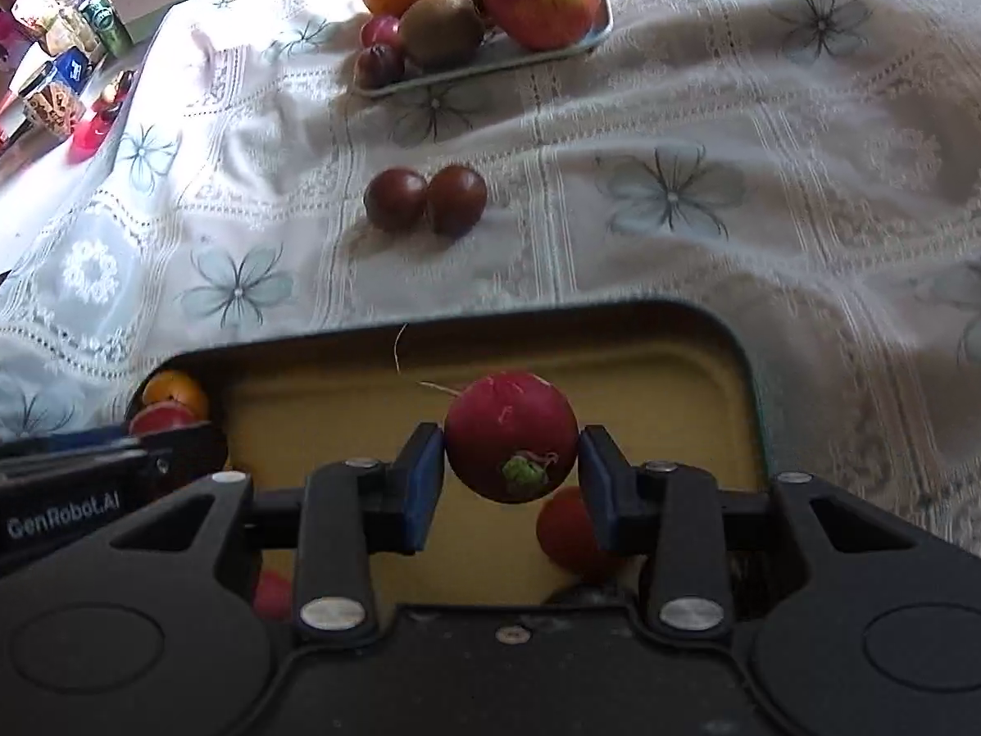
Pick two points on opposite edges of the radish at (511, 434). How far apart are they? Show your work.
Physical span: about 3.0 cm
Edges: (501, 372), (523, 502)
Apparent span = sqrt((523 - 501)^2 + (502 - 372)^2) = 132 px
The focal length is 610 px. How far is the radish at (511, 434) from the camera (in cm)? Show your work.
Depth = focal length * physical span / apparent span = 610 * 3.0 / 132 = 13.9 cm
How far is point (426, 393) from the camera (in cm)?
27.5
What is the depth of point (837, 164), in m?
0.287
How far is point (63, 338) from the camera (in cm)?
31.1
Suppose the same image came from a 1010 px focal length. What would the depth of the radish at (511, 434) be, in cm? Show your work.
Depth = focal length * physical span / apparent span = 1010 * 3.0 / 132 = 23.0 cm
